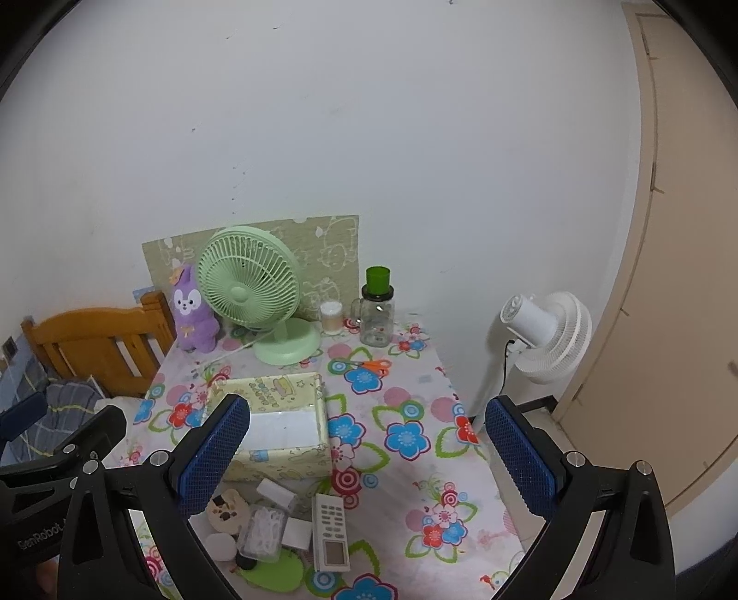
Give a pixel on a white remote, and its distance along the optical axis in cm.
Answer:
(329, 531), 30.2 cm

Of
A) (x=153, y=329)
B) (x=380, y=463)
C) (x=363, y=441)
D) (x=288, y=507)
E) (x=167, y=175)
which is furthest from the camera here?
(x=153, y=329)

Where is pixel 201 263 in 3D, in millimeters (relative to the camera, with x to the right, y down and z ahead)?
(-309, -99, 461)

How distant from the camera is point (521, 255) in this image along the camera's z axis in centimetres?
77.5

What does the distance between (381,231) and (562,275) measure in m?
0.689

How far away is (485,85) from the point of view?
1.598 feet

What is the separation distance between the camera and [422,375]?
60.3cm

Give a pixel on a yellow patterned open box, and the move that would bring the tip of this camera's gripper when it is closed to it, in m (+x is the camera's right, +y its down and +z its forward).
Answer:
(276,425), offset (-0.168, 0.164, 0.349)

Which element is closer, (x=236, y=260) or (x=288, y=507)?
(x=288, y=507)

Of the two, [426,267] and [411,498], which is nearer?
[411,498]

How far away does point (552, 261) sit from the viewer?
0.804 m

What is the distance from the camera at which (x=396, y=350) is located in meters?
0.676

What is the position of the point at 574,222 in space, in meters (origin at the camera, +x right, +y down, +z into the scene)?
(0.697, -0.314, 0.730)

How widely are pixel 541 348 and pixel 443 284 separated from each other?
0.348 m

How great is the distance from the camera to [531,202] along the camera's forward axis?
2.242 feet

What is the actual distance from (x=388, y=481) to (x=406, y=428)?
0.371ft

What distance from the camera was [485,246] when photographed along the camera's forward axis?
29.35 inches

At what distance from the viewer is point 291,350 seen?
0.647 meters

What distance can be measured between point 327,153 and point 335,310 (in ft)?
1.246
